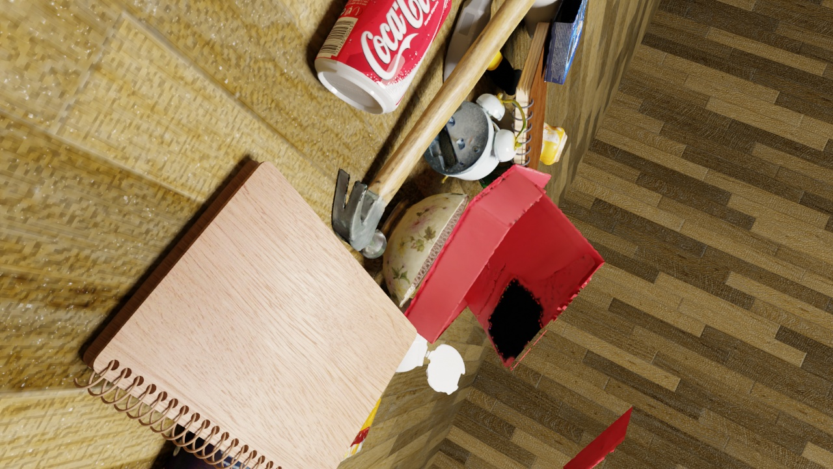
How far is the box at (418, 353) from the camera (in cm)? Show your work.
Edges: (408, 348), (463, 374)
Real size: about 8.4 cm
Size in the image = sqrt((463 - 408)^2 + (374 - 348)^2) = 61 px
Focal length: about 600 px
Distance from the camera = focal length * real size / size in the image = 600 * 8.4 / 61 = 82.6 cm
